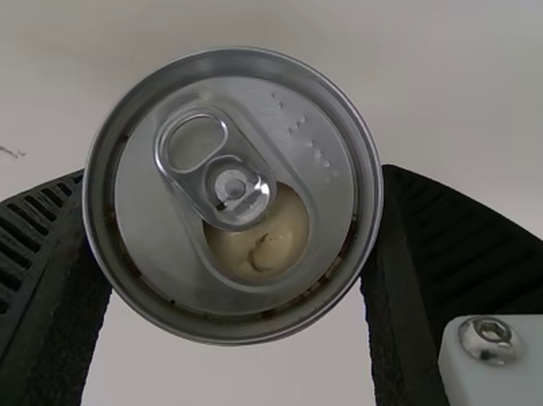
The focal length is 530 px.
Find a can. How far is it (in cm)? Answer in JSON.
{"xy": [233, 188], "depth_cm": 9.5}
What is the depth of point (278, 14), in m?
0.337
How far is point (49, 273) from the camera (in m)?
0.086
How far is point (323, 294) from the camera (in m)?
0.094
